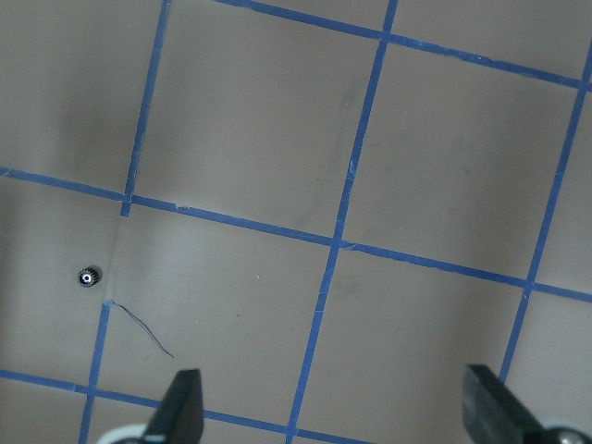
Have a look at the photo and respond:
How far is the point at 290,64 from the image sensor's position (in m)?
0.48

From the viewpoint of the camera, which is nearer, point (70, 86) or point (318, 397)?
point (70, 86)

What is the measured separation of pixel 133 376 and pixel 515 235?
486 mm

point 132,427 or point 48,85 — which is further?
point 132,427

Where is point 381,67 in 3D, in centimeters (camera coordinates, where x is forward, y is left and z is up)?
(48.4, -9.4, 17.5)

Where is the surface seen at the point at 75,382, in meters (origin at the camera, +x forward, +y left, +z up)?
(0.516, 0.268, -0.193)

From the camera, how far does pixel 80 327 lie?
51.0 cm

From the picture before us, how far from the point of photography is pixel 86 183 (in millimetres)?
492

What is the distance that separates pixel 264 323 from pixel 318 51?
1.050ft

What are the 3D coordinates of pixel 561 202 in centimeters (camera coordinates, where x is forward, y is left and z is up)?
(50.5, -31.1, 2.3)

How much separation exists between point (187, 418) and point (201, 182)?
39.0 cm

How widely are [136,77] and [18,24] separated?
14.1cm

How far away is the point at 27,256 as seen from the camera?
0.50 metres

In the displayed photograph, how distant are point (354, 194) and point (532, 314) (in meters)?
0.26

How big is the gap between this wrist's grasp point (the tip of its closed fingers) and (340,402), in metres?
0.40

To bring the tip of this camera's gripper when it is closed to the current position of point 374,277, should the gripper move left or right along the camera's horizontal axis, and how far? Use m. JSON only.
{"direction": "right", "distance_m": 0.079}

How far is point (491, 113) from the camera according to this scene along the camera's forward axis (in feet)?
1.62

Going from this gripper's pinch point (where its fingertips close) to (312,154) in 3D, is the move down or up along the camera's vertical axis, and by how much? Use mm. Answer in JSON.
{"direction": "up", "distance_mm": 135}

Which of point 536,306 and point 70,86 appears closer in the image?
point 70,86

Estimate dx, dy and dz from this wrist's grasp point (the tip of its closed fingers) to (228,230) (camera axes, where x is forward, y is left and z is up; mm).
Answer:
(341, 93, 47)

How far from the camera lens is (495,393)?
12.3 centimetres

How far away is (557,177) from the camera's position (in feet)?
1.65

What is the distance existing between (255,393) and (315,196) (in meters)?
0.25

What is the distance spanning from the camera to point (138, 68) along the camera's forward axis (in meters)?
0.48

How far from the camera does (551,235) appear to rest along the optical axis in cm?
50.9
